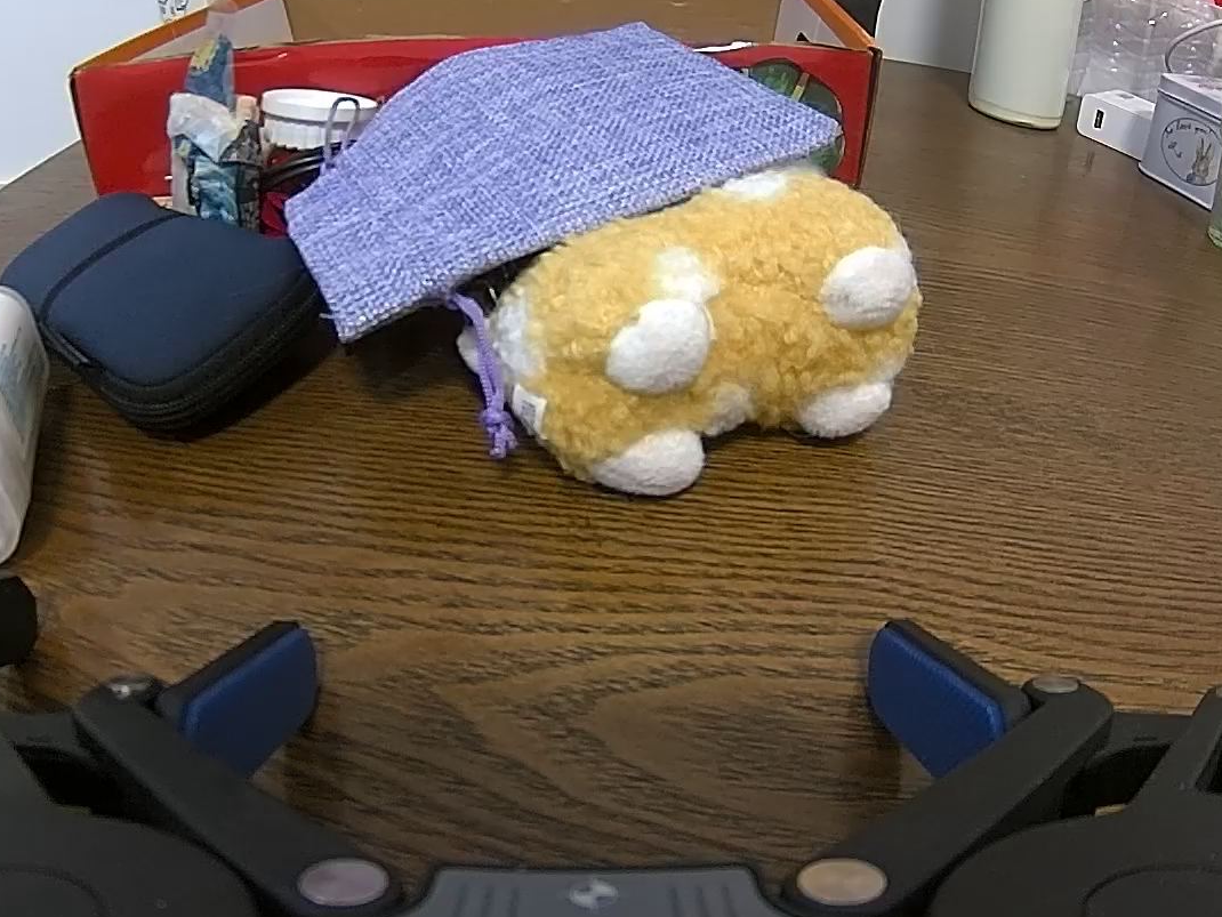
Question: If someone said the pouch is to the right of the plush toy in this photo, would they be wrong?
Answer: yes

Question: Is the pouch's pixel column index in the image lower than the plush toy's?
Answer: yes

